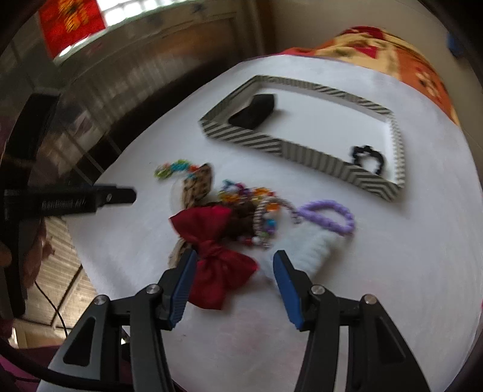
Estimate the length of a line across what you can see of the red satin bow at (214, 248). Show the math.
Actual size ~ 9.5 cm
Edge pixels: (205, 206), (225, 296)
Size in the image = sqrt((225 - 205)**2 + (296 - 206)**2) = 92 px
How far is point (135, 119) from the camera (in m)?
0.439
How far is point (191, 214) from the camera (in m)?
0.194
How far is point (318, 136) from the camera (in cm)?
27.2
